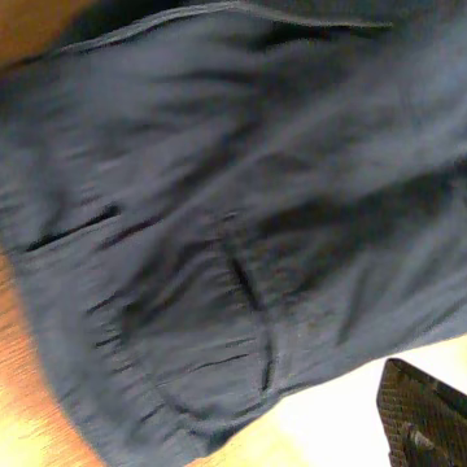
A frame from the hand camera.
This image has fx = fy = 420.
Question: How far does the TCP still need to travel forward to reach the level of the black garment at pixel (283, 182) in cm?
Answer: To be level with the black garment at pixel (283, 182), the gripper must still advance 14.2 cm.

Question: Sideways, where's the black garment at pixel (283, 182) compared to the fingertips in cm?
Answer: To line the gripper up with the black garment at pixel (283, 182), it needs to move 5.3 cm right.

